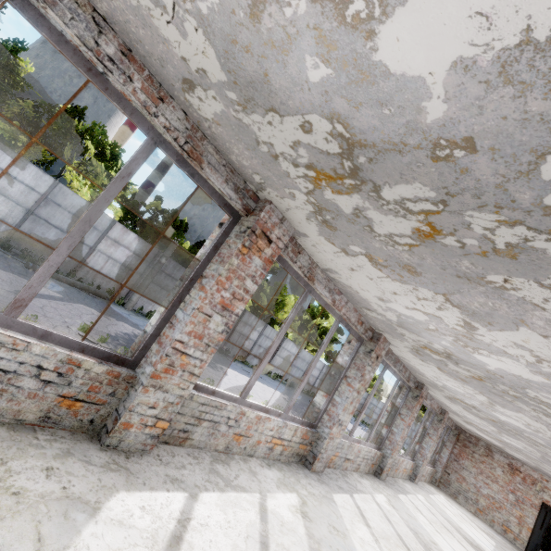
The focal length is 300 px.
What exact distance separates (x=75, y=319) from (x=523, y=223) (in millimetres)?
11840

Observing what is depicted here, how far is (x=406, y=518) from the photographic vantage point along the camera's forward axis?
7152 mm

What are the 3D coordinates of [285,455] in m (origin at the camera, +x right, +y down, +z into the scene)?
(0.19, 3.40, 5.69)

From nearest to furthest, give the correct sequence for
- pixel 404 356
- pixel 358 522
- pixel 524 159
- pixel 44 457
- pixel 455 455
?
pixel 524 159
pixel 44 457
pixel 358 522
pixel 404 356
pixel 455 455

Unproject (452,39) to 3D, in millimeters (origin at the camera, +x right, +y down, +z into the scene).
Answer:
(707, -944, 1169)

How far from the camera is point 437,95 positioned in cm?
140

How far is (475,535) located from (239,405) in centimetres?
1110

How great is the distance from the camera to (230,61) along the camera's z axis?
1.94m

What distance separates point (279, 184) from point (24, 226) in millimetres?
15662

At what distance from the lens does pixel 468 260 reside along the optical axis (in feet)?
7.96

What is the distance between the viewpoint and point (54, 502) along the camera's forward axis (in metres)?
2.19

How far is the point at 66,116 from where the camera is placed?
16.6 meters

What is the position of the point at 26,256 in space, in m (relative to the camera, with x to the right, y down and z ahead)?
(-11.26, -0.88, 13.32)

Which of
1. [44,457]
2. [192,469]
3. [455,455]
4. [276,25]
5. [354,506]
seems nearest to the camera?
[276,25]

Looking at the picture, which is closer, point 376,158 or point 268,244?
point 376,158

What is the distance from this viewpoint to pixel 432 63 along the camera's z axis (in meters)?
1.29

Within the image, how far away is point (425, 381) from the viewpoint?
355 inches

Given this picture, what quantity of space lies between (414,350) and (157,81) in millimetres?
6378

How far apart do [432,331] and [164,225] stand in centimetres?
2133

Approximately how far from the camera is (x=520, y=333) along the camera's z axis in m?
3.02

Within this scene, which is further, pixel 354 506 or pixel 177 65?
pixel 354 506

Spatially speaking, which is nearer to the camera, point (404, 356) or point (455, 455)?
point (404, 356)

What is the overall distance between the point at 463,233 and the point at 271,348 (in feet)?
11.0
